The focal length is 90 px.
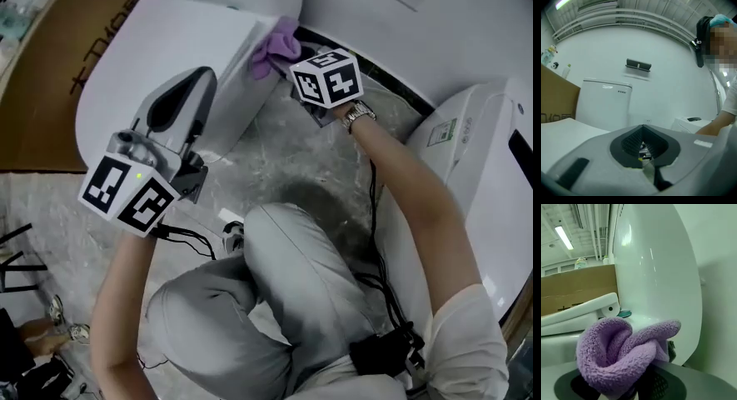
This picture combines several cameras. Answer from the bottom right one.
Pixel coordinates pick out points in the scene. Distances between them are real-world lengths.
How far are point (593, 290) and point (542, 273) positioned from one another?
197.78 inches

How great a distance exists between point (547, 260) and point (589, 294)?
4.66m

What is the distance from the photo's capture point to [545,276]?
1.174 feet

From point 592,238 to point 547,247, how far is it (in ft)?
6.04

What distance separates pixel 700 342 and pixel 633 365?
0.35m

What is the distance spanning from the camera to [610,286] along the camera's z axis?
0.49m

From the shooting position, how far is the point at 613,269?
50.1 cm

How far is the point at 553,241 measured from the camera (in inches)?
75.67

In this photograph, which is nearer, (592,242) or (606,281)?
(606,281)

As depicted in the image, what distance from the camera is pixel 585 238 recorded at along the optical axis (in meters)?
2.61

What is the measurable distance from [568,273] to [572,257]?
425.8 cm

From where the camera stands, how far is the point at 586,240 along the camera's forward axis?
105.62 inches

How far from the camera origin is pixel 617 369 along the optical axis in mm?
55

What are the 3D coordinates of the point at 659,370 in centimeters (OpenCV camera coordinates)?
(2.1, 6.0, 6.8)

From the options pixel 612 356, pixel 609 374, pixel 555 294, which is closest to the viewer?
pixel 609 374

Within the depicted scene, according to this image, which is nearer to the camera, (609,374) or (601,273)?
(609,374)

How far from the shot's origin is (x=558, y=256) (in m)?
2.79

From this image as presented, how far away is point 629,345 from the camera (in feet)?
0.26

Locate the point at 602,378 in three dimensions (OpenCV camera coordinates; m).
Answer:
(-0.024, 0.054, 0.048)

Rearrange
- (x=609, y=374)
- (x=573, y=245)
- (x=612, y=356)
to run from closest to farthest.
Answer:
(x=609, y=374), (x=612, y=356), (x=573, y=245)

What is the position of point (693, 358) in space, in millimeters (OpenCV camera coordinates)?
(236, 226, 316)

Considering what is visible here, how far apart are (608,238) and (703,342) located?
3375 millimetres
